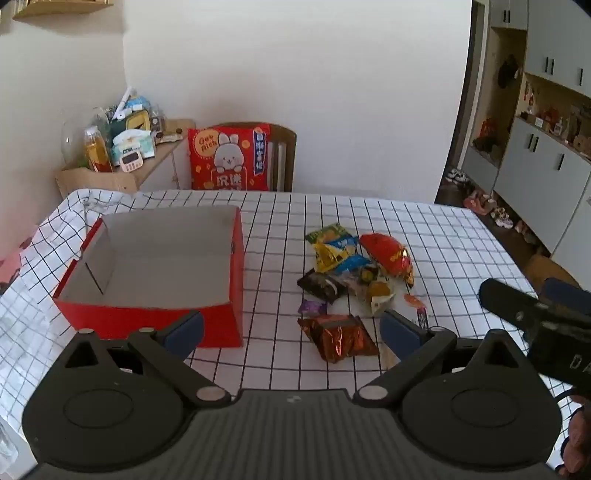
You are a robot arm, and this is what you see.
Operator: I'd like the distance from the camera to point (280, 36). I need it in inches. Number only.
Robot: 35.3
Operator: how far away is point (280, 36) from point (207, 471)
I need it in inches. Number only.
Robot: 49.2
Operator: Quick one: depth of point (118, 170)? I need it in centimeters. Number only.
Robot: 75.5
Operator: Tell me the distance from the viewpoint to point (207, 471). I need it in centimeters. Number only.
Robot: 3.5
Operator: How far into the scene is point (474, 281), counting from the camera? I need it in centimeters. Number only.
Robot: 47.5
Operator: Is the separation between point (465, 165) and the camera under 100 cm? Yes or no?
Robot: No.
